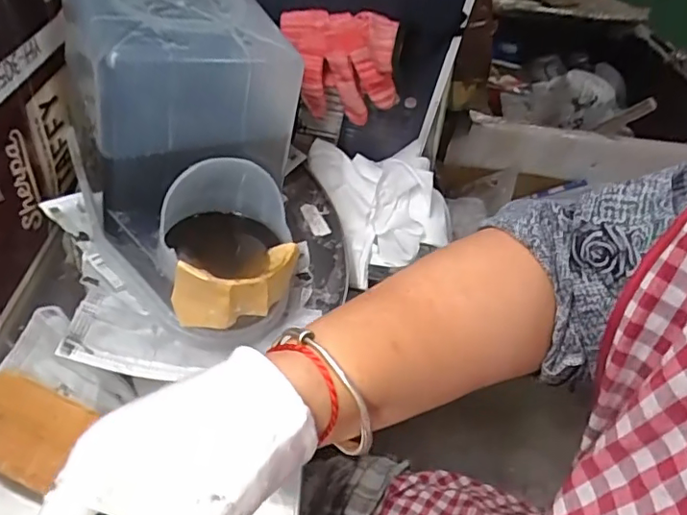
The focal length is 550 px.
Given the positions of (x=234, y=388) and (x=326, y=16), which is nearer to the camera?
(x=234, y=388)

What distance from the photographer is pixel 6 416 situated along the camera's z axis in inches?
13.67

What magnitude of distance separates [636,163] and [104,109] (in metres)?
1.23

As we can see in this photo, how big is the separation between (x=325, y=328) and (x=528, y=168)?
3.535ft

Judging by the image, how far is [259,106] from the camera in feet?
1.22

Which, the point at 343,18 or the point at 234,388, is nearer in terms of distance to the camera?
the point at 234,388

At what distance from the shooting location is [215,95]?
350mm

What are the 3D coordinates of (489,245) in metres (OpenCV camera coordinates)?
(0.083, -0.007, 0.310)

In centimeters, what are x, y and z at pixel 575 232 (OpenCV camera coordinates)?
(12.2, -1.3, 28.9)

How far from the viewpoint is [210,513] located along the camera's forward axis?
0.585ft

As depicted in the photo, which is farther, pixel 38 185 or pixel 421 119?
pixel 421 119

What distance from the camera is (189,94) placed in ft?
1.12

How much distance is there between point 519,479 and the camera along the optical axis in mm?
1228

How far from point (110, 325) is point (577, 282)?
277mm

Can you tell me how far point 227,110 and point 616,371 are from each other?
27.7 centimetres

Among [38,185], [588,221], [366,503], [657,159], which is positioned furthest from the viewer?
[657,159]

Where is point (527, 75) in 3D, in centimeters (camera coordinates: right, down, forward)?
(56.1, -55.7, 167.2)

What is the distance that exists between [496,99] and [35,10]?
48.34 inches

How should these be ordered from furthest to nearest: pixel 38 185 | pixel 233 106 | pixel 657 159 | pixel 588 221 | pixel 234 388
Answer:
1. pixel 657 159
2. pixel 38 185
3. pixel 233 106
4. pixel 588 221
5. pixel 234 388

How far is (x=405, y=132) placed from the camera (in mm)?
563

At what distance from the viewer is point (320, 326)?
0.25 m

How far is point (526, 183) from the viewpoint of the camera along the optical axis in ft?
4.00
